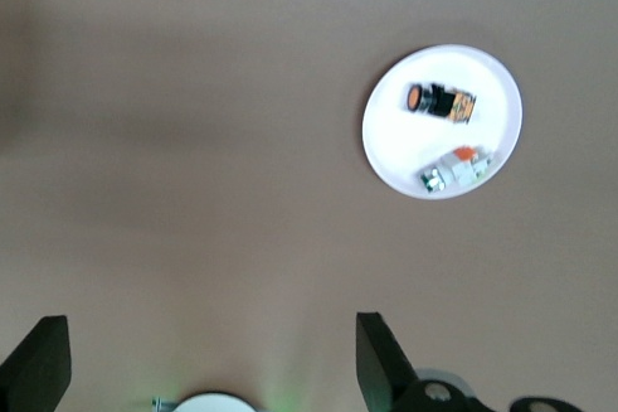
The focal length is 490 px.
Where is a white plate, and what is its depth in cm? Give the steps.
Pixel: (402, 140)
Opposite edges: (384, 180), (500, 64)
Size in pixels = sqrt((500 - 384)^2 + (180 - 64)^2) = 164 px
Real size ≈ 18.5 cm
Depth = focal length * real size / size in pixels = 490 * 18.5 / 164 = 55.3 cm
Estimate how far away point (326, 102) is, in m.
0.580
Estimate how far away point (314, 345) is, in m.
0.690
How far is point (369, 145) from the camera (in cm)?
58.3
